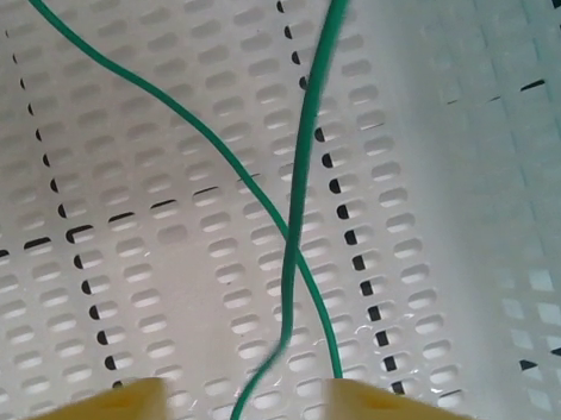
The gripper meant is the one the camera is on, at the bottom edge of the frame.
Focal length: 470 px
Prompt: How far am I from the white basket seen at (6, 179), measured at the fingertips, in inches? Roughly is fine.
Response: 5 in

